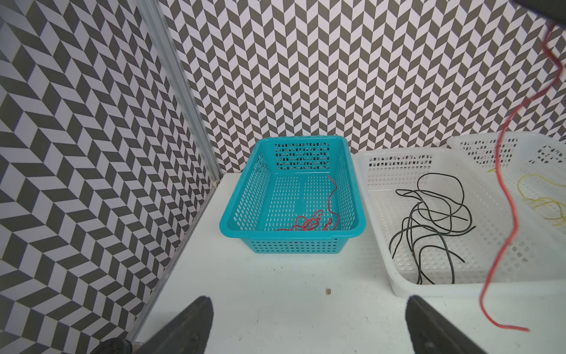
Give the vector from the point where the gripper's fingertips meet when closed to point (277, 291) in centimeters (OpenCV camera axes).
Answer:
(-4.8, 12.9, 28.7)

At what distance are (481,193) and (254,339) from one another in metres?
0.508

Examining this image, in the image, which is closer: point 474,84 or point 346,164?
point 346,164

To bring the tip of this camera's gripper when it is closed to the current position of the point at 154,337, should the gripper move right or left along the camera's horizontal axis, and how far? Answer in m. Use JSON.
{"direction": "left", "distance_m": 0.048}

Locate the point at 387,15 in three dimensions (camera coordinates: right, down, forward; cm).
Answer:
(19.4, -38.2, 45.9)

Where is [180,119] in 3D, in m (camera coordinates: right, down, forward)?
(-0.336, -0.183, 0.541)

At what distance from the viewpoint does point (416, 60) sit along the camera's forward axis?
0.508 metres

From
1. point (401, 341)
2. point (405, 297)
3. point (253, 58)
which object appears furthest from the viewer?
point (253, 58)

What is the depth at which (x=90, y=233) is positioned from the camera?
32.9 cm

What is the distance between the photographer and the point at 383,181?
57.2cm

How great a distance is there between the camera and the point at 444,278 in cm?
37.2

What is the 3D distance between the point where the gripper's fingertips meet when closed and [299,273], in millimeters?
329

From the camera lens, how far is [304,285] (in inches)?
15.24

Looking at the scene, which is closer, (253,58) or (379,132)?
(253,58)

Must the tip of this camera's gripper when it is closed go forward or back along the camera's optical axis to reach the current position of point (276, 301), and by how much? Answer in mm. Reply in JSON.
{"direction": "forward", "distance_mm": 273}

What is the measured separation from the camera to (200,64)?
531 millimetres

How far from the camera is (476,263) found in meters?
0.391

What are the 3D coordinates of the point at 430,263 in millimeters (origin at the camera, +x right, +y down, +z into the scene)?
(252, 133, 395)

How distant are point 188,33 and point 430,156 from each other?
691 millimetres

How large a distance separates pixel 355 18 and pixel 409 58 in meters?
0.165

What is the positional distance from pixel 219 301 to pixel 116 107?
0.384m

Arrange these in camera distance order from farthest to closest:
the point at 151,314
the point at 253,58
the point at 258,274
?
1. the point at 253,58
2. the point at 258,274
3. the point at 151,314

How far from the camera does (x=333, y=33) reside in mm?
485

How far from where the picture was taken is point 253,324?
33.9 cm

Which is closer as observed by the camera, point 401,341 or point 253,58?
point 401,341

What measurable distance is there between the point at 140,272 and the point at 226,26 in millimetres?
569

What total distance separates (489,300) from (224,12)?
77.9 centimetres
